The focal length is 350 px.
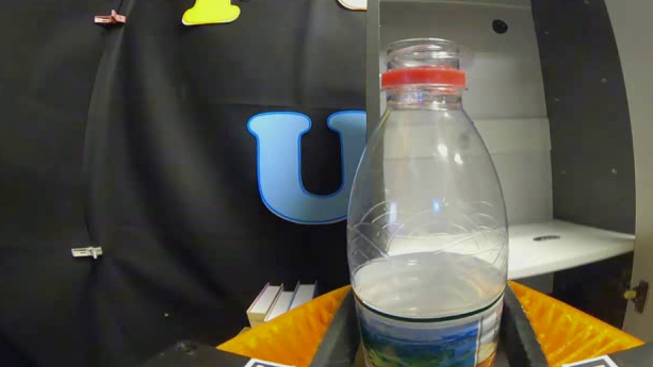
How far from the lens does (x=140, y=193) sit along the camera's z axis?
833 millimetres

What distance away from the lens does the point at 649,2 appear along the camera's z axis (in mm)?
211

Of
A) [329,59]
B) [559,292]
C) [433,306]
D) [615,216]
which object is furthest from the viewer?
[329,59]

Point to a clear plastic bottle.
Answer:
(427,238)

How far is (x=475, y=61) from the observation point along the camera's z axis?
585 millimetres

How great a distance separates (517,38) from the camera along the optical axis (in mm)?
570

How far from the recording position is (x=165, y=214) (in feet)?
2.75

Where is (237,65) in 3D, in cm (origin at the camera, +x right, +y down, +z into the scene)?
(-24.4, -32.3, 80.6)

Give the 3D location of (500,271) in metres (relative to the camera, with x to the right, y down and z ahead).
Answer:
(0.057, 0.038, 0.104)

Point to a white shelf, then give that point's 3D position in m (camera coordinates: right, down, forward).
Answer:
(557,244), at (0.321, 0.116, 0.405)

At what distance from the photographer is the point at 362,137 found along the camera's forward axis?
78.8 cm

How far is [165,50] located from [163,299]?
30.21 inches

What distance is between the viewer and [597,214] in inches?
16.72

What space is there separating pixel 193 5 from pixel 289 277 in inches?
33.67

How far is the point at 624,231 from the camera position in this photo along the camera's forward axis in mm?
352

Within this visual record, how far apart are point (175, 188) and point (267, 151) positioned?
0.915 ft

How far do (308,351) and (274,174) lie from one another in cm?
72.1

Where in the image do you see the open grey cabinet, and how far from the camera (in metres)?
[493, 111], 0.588 metres

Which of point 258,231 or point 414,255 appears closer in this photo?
point 414,255

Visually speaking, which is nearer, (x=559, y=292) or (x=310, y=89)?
(x=559, y=292)
